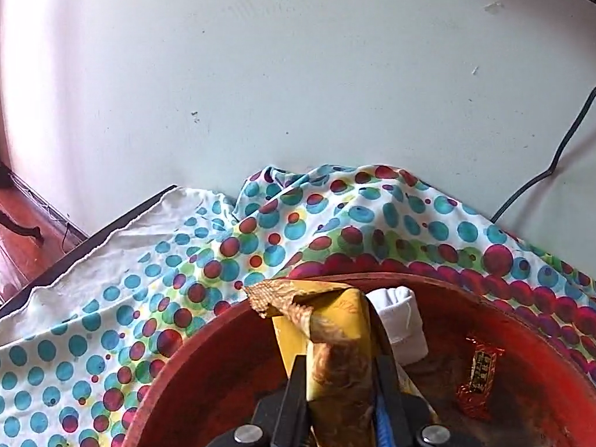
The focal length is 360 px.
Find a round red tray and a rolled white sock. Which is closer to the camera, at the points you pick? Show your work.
Round red tray: pixel (550, 397), depth ≈ 24.3 cm
Rolled white sock: pixel (401, 325), depth ≈ 21.5 cm
Comparison: 21.5 < 24.3
Answer: rolled white sock
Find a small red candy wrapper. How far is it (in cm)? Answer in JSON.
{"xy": [480, 380], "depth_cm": 22.7}
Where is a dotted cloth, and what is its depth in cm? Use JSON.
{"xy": [74, 351], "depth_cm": 31.2}
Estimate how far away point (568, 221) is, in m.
0.36
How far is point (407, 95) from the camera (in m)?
0.37
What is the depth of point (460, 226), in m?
0.37
